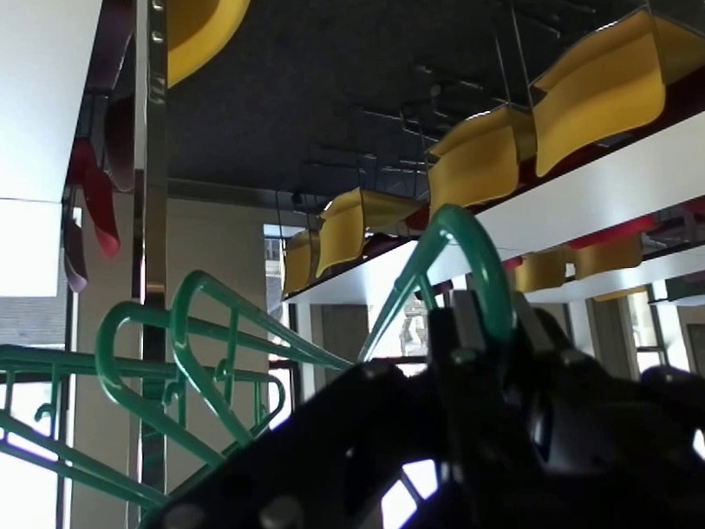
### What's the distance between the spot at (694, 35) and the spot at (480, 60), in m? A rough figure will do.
0.9 m

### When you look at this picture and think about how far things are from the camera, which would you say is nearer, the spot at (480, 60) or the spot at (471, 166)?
The spot at (471, 166)

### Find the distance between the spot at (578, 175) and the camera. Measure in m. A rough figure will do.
2.0 m

